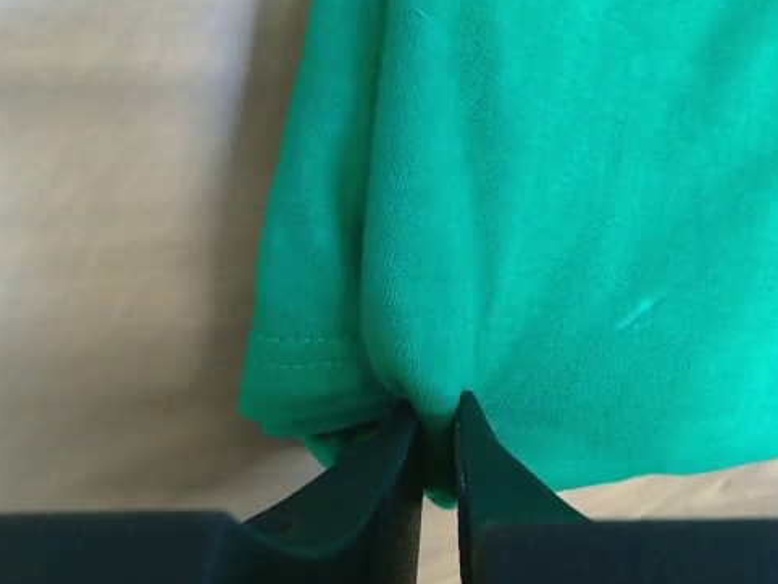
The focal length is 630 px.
Input: What is the fingertip distance to the green cloth @ x=601, y=176? Report lengths in centimetres.
Output: 6.9
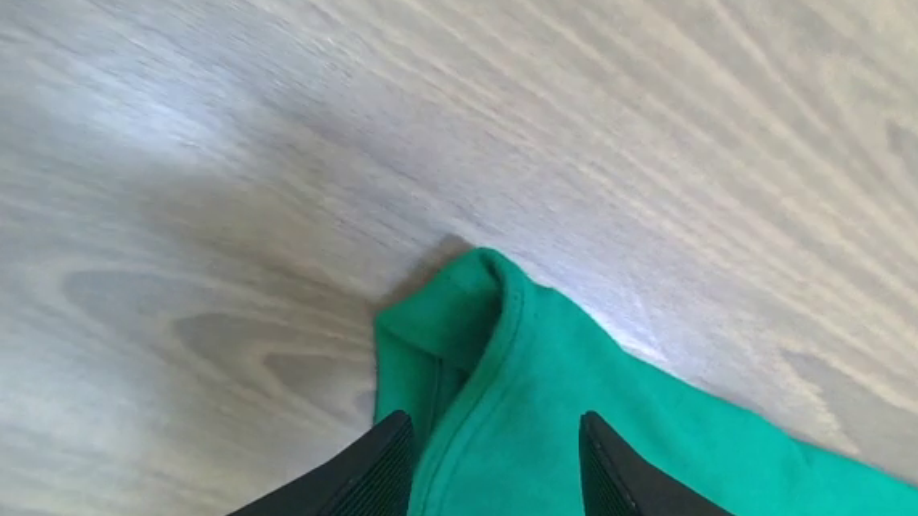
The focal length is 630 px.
Input: What is the fingertip distance to the green cloth @ x=494, y=364? Report lengths in centimetres.
Output: 3.4
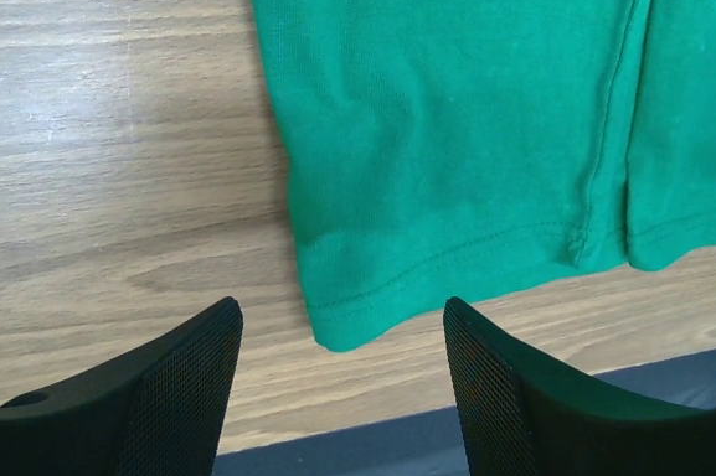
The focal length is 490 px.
Input: What is the fingertip distance to the green cloth @ x=509, y=118? Report lengths in centimetres.
Output: 8.8
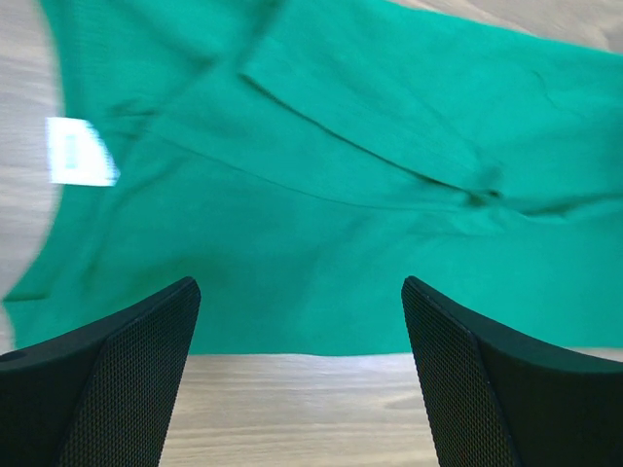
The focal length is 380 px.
Input: What is the fingertip distance to the green cloth @ x=316, y=153? Report lengths in centimetres.
Output: 9.7
